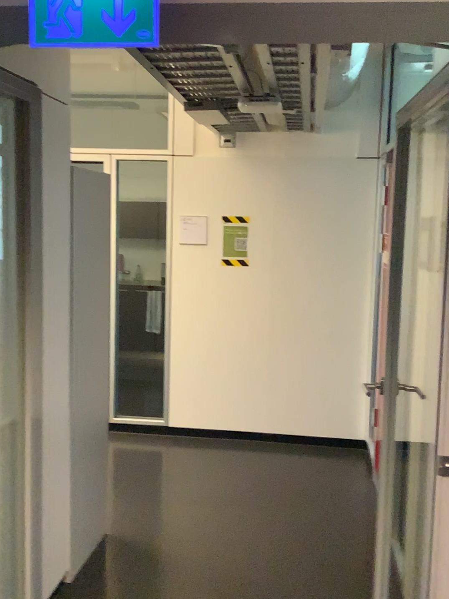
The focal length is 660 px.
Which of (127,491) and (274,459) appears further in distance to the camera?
(274,459)

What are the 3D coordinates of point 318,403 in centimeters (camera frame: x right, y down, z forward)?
(69, 77, 495)

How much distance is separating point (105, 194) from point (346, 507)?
89.7 inches

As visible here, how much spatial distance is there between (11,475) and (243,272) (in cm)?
289

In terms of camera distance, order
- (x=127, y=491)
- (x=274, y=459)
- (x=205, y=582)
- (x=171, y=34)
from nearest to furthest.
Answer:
(x=171, y=34), (x=205, y=582), (x=127, y=491), (x=274, y=459)

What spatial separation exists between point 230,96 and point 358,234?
5.94ft

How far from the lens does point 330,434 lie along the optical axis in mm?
4933

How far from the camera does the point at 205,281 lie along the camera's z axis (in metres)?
4.98

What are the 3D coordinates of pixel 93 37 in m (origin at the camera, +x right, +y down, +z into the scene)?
(-0.32, -0.63, 1.59)

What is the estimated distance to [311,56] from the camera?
294cm

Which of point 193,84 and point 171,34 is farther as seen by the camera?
point 193,84

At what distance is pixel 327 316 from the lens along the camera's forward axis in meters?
4.90

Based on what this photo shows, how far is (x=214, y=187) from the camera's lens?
4895mm

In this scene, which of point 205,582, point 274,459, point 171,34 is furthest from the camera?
point 274,459

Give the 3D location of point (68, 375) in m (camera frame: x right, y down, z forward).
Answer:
(-0.71, 0.34, 3.01)

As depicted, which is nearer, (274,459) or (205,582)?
(205,582)

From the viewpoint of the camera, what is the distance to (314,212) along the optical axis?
4829mm

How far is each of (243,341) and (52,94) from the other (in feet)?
9.08

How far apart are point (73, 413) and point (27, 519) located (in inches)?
32.8

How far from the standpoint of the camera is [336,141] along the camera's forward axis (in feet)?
15.6

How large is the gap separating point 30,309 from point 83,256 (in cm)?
87

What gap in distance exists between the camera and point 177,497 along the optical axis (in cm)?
400

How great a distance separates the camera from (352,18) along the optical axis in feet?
5.01
